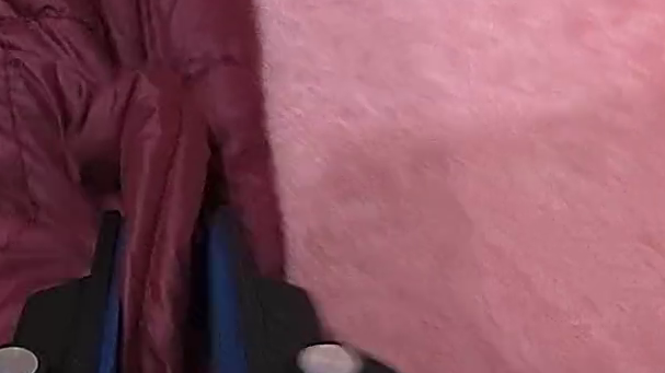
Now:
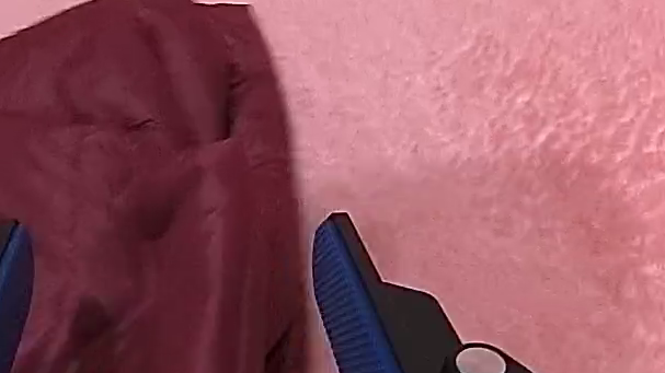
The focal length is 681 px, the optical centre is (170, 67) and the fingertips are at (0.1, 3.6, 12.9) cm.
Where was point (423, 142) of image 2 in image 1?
[465, 38]
